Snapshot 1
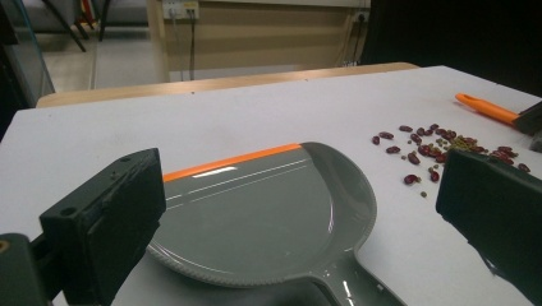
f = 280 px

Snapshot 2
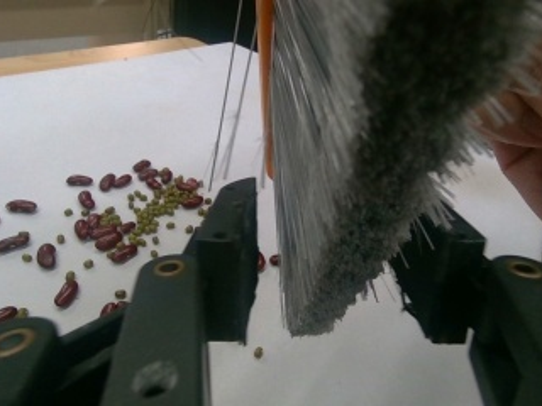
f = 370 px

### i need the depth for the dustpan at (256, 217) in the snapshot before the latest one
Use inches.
Looks like 8.2 in.

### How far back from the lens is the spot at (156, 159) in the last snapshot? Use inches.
Estimated at 11.9 in.

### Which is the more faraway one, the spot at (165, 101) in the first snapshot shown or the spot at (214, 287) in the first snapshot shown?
It's the spot at (165, 101) in the first snapshot shown.

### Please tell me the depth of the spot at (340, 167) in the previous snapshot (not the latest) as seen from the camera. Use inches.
Around 9.4 in.

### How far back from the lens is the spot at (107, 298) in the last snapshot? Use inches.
7.7 in, roughly.

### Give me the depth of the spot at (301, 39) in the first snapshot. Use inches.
Roughly 64.9 in from the viewpoint.

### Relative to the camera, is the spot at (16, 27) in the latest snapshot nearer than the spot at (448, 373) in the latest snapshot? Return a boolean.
False

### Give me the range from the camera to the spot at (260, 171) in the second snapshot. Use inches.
Roughly 12.3 in.

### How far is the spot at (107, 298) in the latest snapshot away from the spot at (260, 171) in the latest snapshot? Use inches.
Just about 6.3 in.

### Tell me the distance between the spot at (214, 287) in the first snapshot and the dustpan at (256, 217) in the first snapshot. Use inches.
It comes to 2.4 in.

